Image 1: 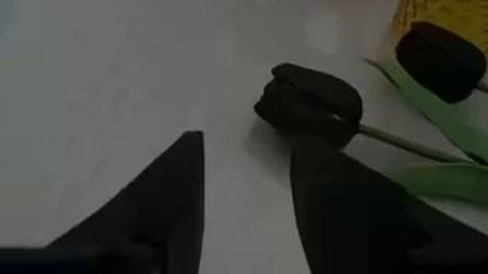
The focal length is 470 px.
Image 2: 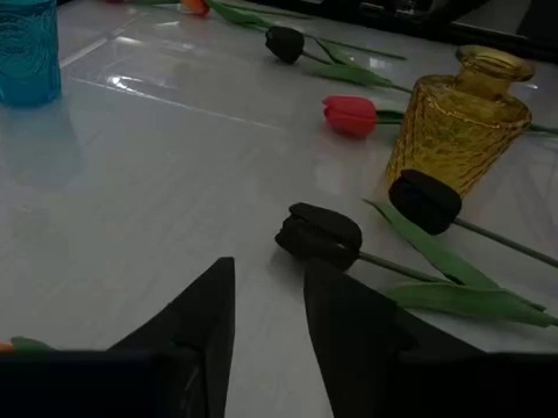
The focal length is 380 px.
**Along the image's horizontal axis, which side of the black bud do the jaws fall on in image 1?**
left

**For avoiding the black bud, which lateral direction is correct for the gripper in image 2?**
left

